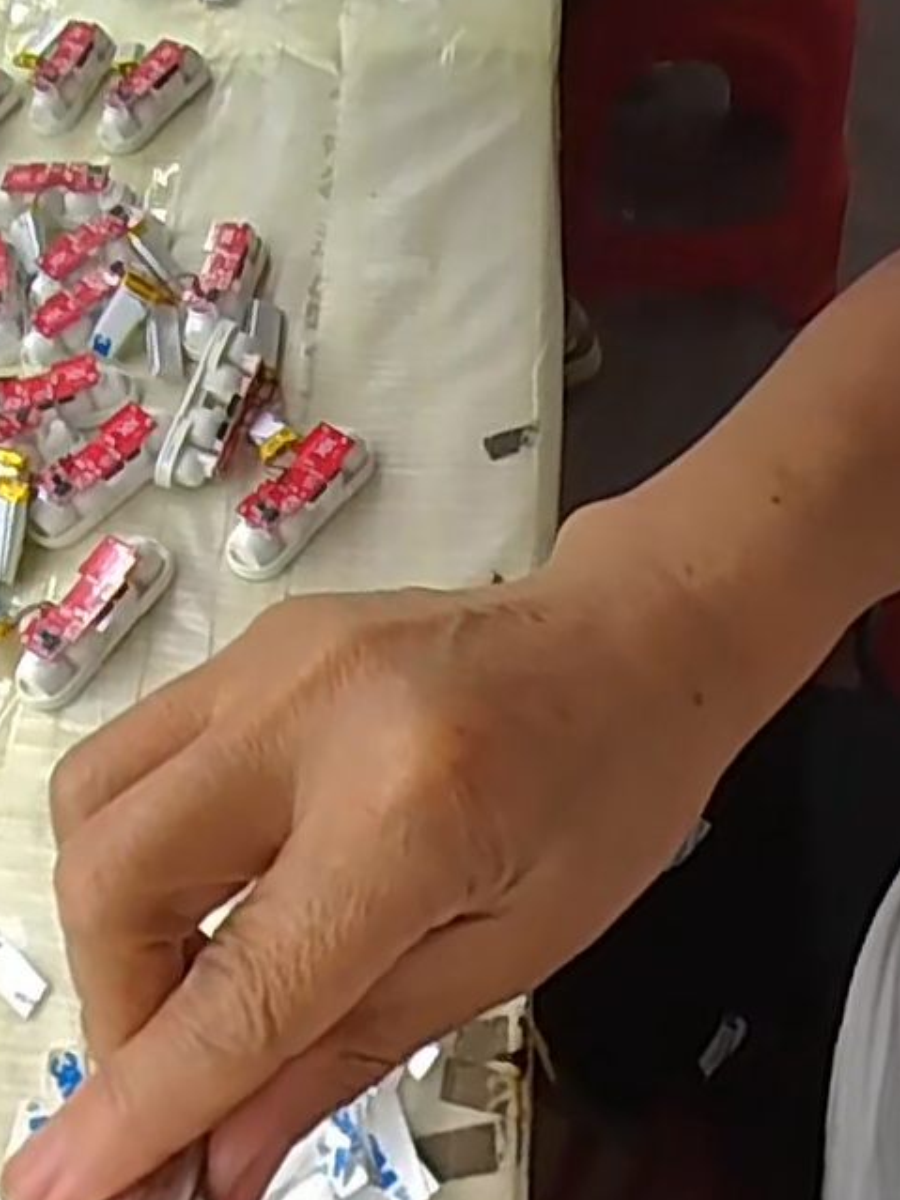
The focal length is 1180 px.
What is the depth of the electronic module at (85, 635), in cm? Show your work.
Opposite edges: (153, 540), (20, 694)
True size ≈ 6.4 cm
Size in pixels = sqrt((153 - 20)^2 + (694 - 540)^2) = 203 px
Distance from the camera = focal length * true size / size in pixels = 1180 * 6.4 / 203 = 37.2 cm
